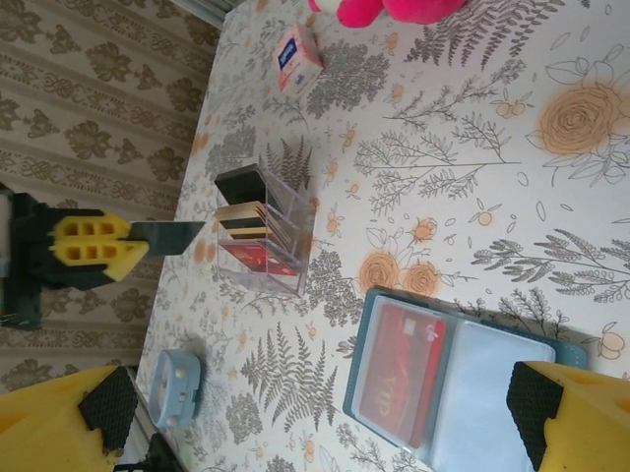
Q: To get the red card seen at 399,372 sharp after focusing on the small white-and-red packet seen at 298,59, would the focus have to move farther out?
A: no
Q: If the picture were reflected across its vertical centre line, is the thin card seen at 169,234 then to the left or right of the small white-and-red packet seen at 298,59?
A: right
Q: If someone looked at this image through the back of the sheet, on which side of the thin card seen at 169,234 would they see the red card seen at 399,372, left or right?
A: left
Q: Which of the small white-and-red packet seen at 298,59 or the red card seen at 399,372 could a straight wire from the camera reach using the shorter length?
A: the red card
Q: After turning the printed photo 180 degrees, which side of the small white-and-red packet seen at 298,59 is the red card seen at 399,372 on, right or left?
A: left
